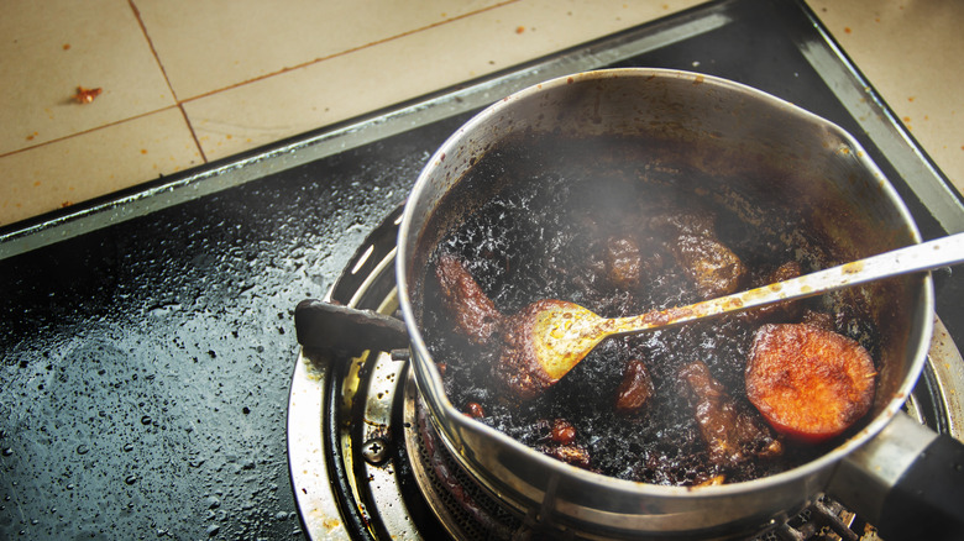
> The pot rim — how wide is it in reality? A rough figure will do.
17cm
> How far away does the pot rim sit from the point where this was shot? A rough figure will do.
28cm
